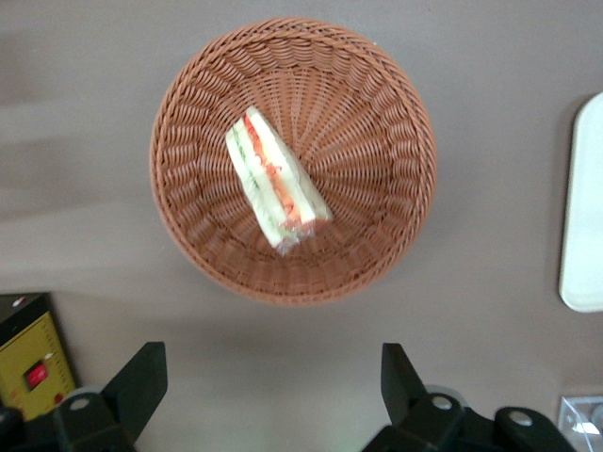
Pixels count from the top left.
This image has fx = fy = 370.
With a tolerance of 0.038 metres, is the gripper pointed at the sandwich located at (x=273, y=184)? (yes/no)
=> No
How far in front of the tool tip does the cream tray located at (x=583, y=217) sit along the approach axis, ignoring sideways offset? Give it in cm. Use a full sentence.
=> In the gripper's forward direction, the gap from the tips to the cream tray located at (x=583, y=217) measures 27.2 centimetres.
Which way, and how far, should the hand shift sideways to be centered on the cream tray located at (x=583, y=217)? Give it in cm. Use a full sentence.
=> The lateral move that lines the hand up with the cream tray located at (x=583, y=217) is 34.5 centimetres right.
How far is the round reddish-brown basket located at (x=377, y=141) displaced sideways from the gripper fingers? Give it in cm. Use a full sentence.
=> The off-center distance of the round reddish-brown basket located at (x=377, y=141) from the gripper centerline is 9.3 centimetres right.
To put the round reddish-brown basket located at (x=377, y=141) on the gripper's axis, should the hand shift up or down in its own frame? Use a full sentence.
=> For pointing at the round reddish-brown basket located at (x=377, y=141), the required vertical shift in gripper coordinates is up.
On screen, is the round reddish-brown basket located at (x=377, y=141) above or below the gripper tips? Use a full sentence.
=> In the photo, the round reddish-brown basket located at (x=377, y=141) is above the gripper tips.
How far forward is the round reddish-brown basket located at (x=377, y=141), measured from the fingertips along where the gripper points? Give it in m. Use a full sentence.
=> For the fingertips to be even with the round reddish-brown basket located at (x=377, y=141), the arm must advance 0.255 metres.
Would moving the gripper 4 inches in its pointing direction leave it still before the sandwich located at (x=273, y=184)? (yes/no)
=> Yes
